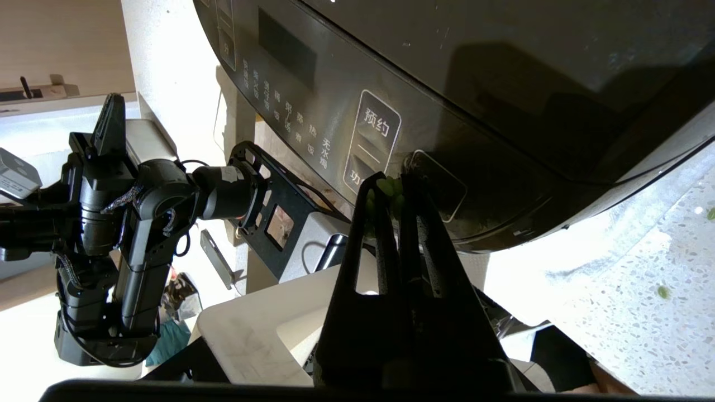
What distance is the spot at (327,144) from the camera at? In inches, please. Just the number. 6.3
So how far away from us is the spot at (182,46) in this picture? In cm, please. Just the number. 61.6
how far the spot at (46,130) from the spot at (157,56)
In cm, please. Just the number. 101.7
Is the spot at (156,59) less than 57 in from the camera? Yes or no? yes
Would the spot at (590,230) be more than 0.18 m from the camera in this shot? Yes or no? yes
